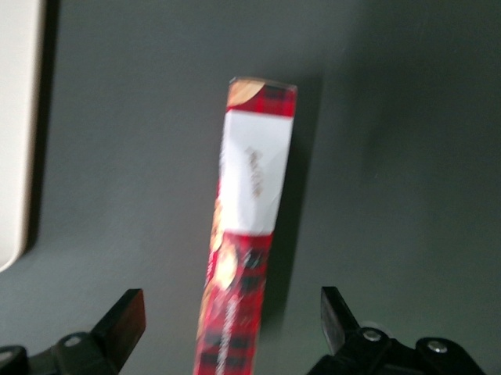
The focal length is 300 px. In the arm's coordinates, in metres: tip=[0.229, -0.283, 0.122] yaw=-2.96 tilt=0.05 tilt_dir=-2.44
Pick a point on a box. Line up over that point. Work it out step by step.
Box: at (248, 258)
Where the gripper would land: (232, 251)
Offset right in the picture ≈ 0.012 m
Offset up in the picture ≈ -0.005 m
Picture right, in the arm's axes = (cos(yaw), sin(yaw)) = (cos(-2.96), sin(-2.96)) = (-0.984, -0.181)
Picture up, in the arm's axes = (-sin(yaw), cos(yaw)) = (0.181, -0.984)
Move = offset right × picture right + offset up × picture up = 0.012 × (-0.984, -0.181) + (-0.005) × (0.181, -0.984) = (-0.013, 0.003) m
Goal = tip + move = (0.229, -0.283) + (-0.013, 0.003) = (0.216, -0.280) m
Length of the move = √((-0.013)² + 0.003²) = 0.013 m
Lined up before moving (within 0.02 m)? 0.013 < 0.02, so yes
